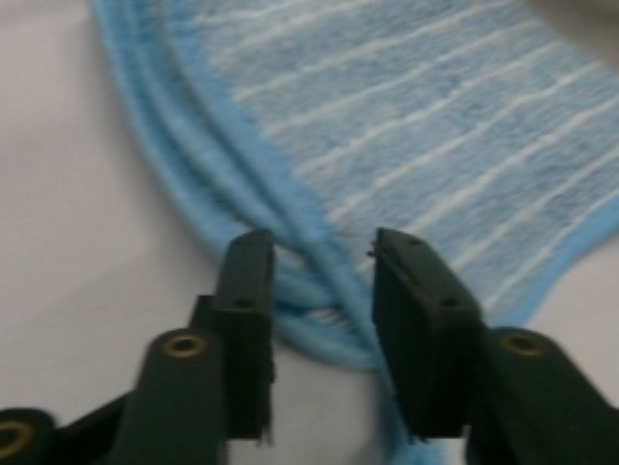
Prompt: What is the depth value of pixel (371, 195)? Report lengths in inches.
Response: 5.3 inches.

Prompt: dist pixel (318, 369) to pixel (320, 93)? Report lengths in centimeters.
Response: 9.2 centimeters.

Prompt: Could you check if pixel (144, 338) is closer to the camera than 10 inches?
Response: Yes.

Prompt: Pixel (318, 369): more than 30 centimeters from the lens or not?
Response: No.

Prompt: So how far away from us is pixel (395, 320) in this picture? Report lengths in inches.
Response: 3.5 inches.

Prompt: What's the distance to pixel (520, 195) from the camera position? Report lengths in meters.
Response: 0.149 meters.

